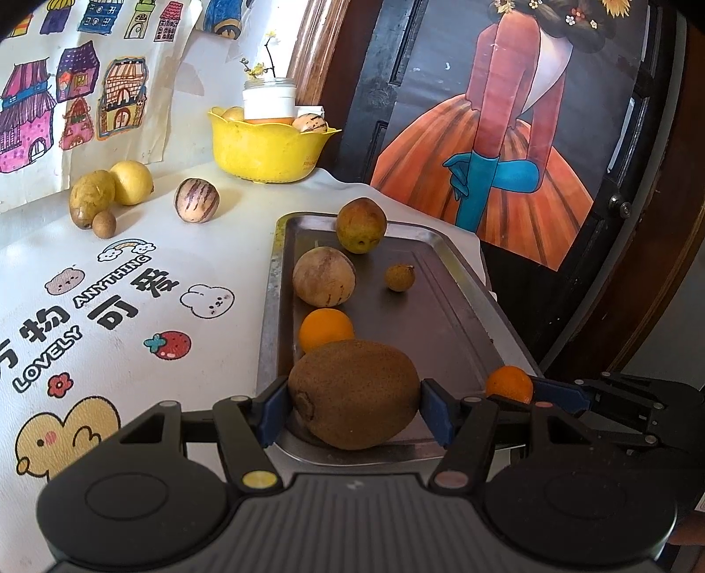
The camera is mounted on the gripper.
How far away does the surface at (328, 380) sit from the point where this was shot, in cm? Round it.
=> Close to 13 cm.
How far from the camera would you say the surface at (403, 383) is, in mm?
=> It's 131 mm away.
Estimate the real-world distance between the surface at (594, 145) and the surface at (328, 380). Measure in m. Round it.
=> 0.91 m or so.
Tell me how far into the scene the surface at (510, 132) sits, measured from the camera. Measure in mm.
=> Its depth is about 646 mm.
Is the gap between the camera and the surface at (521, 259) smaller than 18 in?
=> no
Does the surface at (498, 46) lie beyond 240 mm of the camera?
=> yes
